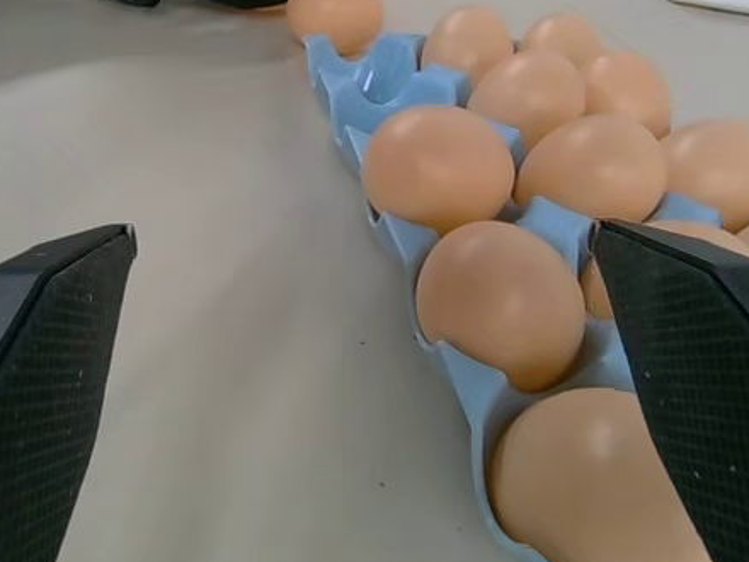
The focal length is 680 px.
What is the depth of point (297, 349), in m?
0.191
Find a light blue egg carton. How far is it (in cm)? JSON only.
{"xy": [385, 82], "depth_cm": 29.9}
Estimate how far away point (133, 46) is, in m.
0.332
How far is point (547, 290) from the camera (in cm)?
16.8
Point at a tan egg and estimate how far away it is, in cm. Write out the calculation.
Position in the image: (499, 295)
Opposite edges: (428, 259), (581, 341)
Span in pixels = sqrt((581 - 428)^2 + (341 - 259)^2) = 174 px
Actual span: about 4.3 cm
Distance = focal length * actual span / span in pixels = 680 * 4.3 / 174 = 16.8 cm
